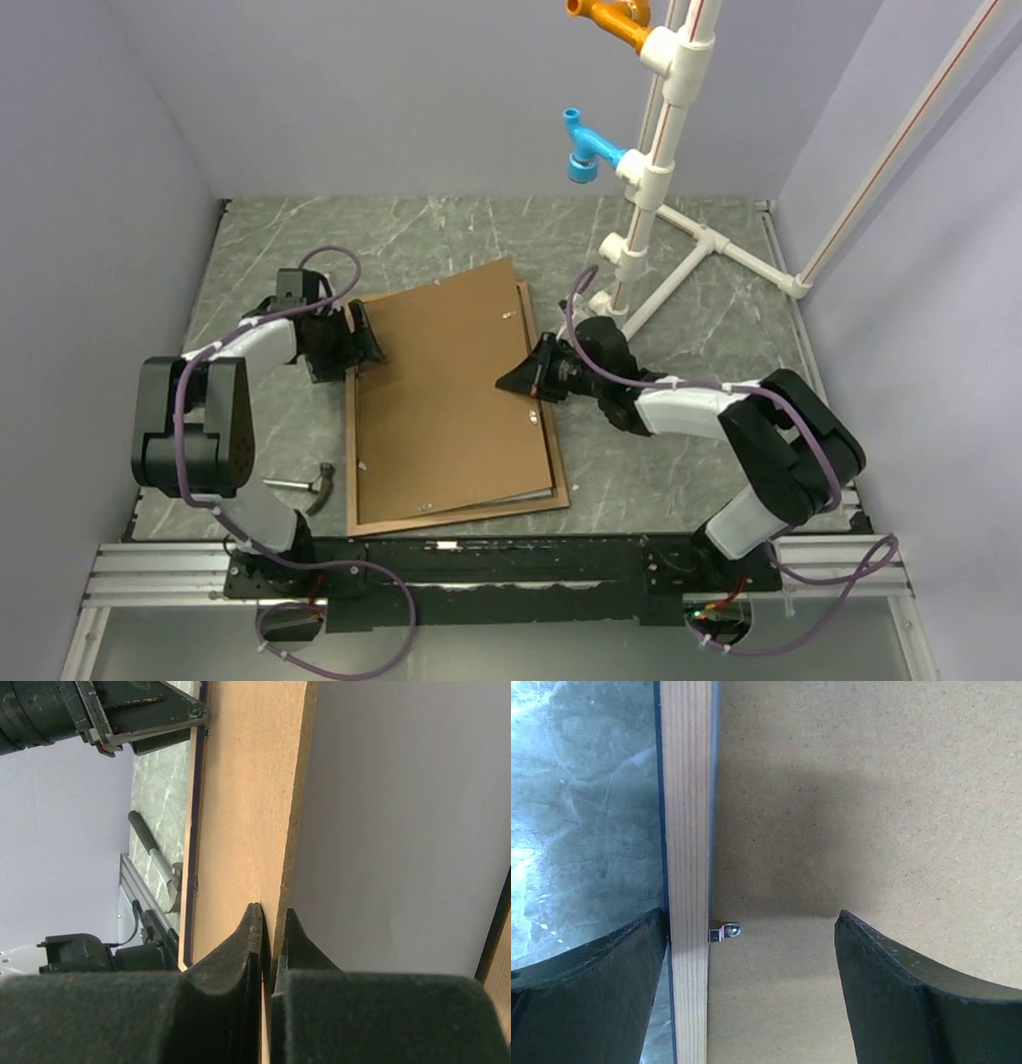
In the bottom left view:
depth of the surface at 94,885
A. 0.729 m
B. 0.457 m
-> A.
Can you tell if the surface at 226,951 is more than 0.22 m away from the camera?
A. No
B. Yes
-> A.
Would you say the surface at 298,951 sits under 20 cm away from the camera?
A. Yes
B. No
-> A.
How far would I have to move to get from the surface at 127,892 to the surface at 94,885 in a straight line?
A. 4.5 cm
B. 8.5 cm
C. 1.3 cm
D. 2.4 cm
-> B.
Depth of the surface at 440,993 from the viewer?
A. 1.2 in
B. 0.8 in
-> A.
